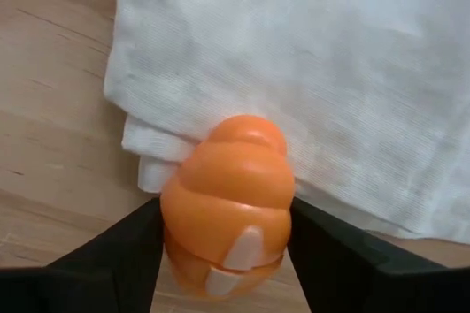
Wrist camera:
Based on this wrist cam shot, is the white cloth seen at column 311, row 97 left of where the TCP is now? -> No.
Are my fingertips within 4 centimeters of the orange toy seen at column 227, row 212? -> Yes.
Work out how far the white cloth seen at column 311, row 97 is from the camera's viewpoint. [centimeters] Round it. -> 10
